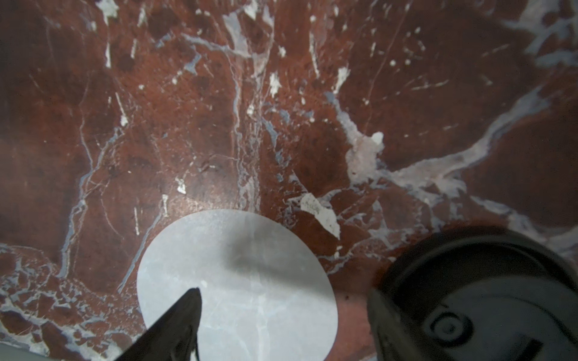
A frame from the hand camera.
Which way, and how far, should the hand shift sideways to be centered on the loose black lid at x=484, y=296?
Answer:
Right 3.2in.
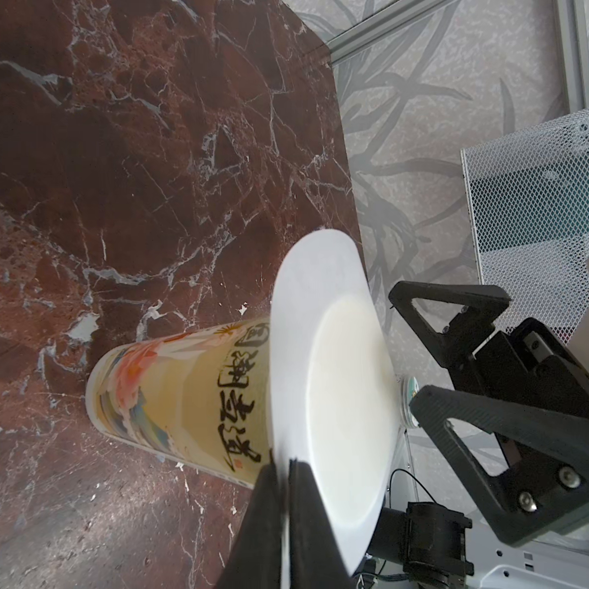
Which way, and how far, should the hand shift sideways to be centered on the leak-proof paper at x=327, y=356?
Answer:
Right 0.6in.
